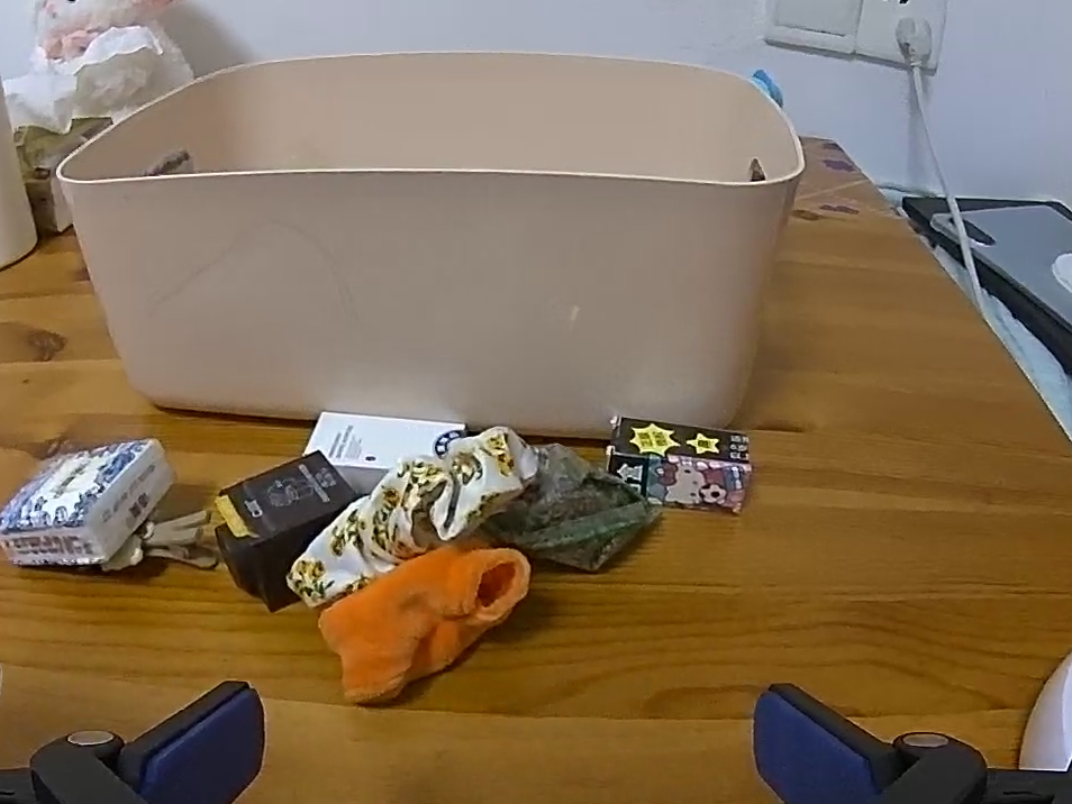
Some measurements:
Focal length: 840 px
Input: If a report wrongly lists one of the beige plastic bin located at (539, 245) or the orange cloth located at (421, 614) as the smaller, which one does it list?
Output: The beige plastic bin
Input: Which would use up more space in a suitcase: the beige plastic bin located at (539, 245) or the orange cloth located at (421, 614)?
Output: The beige plastic bin
